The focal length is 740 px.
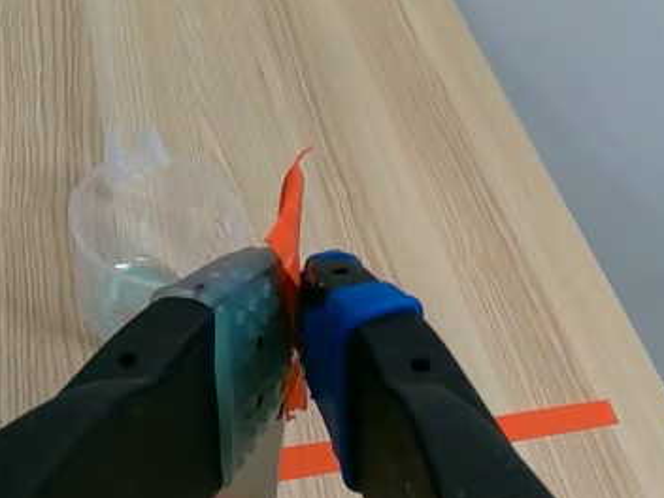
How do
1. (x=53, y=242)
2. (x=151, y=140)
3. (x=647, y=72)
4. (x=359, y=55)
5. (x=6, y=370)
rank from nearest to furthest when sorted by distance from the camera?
(x=6, y=370) < (x=53, y=242) < (x=151, y=140) < (x=359, y=55) < (x=647, y=72)

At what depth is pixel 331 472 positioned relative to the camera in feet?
1.44

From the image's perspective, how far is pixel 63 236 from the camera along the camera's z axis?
0.48 meters

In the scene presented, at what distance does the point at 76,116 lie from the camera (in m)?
0.55

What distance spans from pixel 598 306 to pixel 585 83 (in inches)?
18.09

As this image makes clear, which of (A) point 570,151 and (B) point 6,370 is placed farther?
(A) point 570,151

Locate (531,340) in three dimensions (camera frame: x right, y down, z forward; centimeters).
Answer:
(15.1, 7.0, 55.4)

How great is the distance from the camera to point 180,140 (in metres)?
0.57

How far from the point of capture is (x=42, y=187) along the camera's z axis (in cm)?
50.3

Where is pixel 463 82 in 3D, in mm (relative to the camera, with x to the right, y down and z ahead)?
(130, -166, 732)

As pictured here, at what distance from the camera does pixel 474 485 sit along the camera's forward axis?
68 mm

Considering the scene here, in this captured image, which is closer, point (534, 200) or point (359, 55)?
point (534, 200)

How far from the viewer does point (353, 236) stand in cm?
56.2

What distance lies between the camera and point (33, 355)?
0.43 meters

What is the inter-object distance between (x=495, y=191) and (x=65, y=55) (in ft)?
1.21

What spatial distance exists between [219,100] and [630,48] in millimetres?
566

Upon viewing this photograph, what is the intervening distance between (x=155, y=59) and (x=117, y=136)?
0.321ft

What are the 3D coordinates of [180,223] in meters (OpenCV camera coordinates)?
(-0.095, -0.016, 0.471)

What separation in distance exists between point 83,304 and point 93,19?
290 millimetres

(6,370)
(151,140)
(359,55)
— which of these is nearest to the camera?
(6,370)

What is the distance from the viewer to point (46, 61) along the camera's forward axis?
575 millimetres

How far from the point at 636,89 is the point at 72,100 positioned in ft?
2.31

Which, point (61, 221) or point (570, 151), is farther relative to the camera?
point (570, 151)
